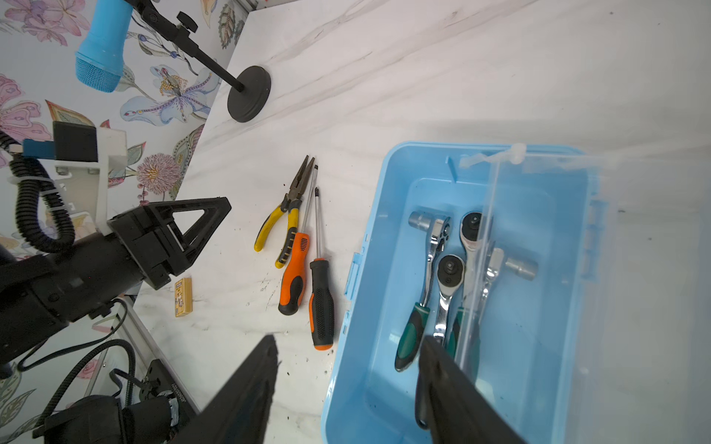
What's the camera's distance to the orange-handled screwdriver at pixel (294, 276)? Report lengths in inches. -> Maybe 12.9 inches.
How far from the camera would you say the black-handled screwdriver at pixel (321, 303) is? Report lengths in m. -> That's 0.296 metres.
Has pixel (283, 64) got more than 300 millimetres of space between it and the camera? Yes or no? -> yes
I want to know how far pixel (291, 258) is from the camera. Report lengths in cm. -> Its depth is about 34.0 centimetres.
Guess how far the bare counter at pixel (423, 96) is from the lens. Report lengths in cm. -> Approximately 32.1 centimetres.
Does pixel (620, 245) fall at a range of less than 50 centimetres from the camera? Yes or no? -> yes
